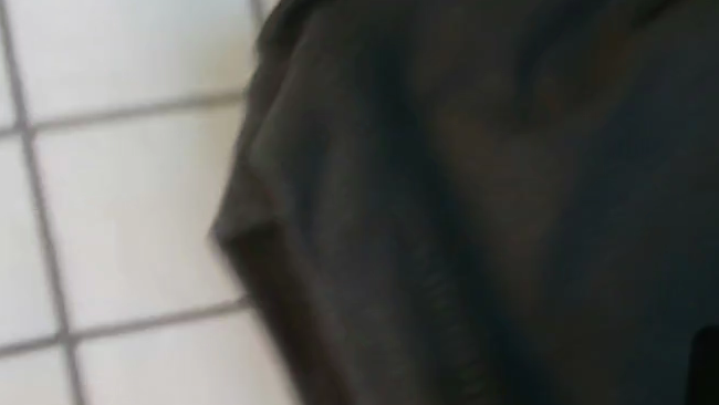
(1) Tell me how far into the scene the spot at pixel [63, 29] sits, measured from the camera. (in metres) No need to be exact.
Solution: 0.17 meters
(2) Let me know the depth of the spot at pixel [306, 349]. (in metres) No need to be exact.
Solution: 0.18 meters
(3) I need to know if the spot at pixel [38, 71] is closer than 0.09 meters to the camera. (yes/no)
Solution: no
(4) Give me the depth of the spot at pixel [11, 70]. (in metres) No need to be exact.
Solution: 0.17 meters
